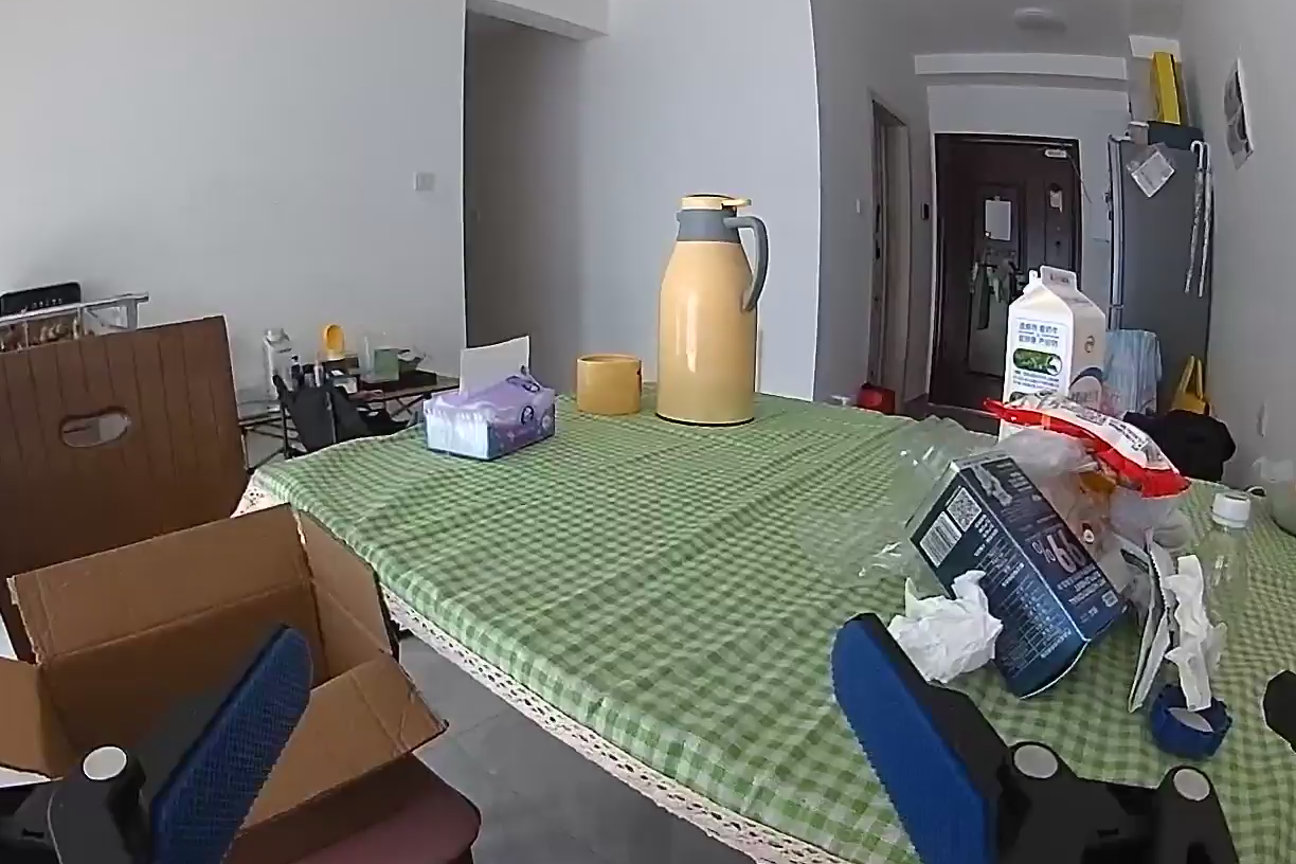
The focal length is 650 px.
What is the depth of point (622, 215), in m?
3.645
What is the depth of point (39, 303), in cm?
166.7
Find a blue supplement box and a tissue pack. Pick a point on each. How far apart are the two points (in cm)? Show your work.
Blue supplement box: at (990, 517), depth ≈ 29.8 cm
Tissue pack: at (490, 421), depth ≈ 70.3 cm
Difference in the image plane ≈ 31.8 cm
Depth difference = 70.3 - 29.8 = 40.5 cm
Distance = sqrt(difference in the image plane^2 + depth difference^2) = sqrt(31.8^2 + 40.5^2) = 51.5 cm
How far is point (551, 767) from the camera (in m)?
1.258
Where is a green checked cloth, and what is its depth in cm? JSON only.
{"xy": [667, 579], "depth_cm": 44.0}
